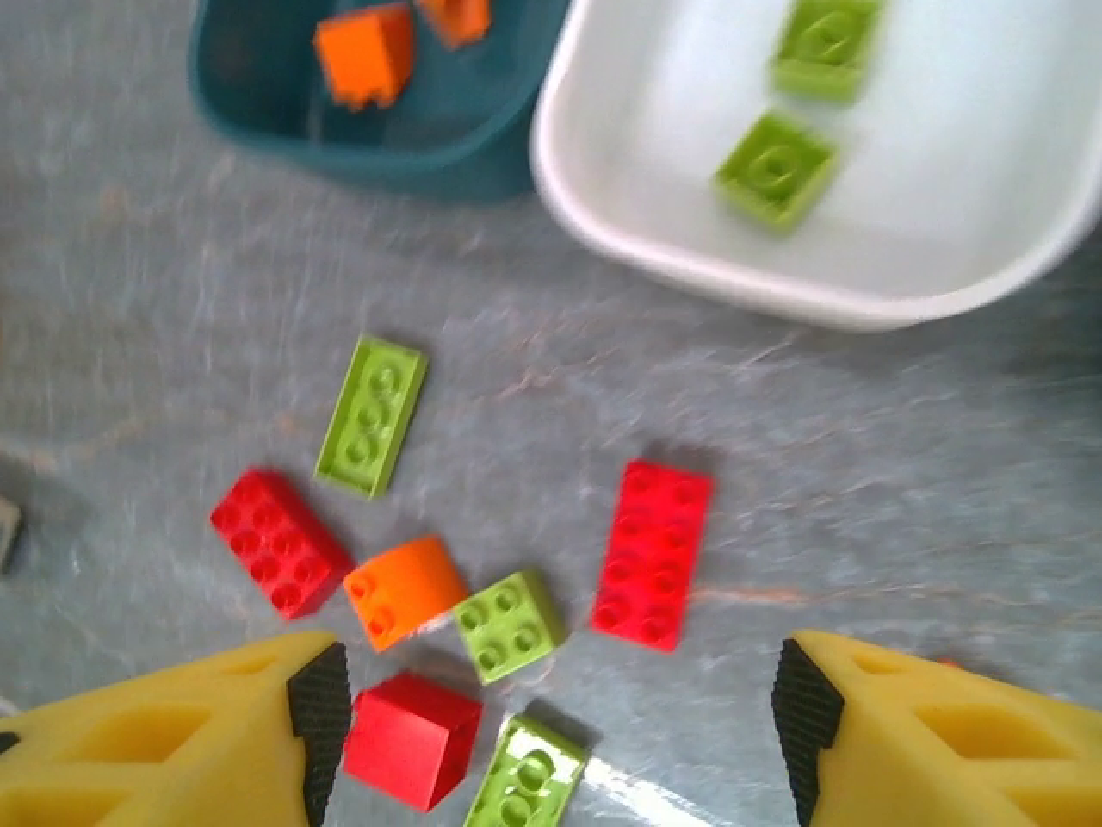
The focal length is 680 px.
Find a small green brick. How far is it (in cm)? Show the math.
Pixel: (507, 622)
Edges: (466, 647), (553, 603)
Span in pixels = √((553 - 466)² + (647 - 603)²) = 97 px
Real span ≈ 3.7 cm
Distance = focal length × real span / span in pixels = 680 × 3.7 / 97 = 25.9 cm
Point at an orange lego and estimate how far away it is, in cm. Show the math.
Pixel: (405, 588)
Edges: (357, 614), (455, 567)
Span in pixels = √((455 - 357)² + (614 - 567)²) = 109 px
Real span ≈ 4.2 cm
Distance = focal length × real span / span in pixels = 680 × 4.2 / 109 = 26.2 cm
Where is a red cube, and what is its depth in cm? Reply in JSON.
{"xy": [410, 738], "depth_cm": 24.6}
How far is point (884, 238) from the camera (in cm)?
24.5
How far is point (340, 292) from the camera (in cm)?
31.8
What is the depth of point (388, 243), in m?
0.31
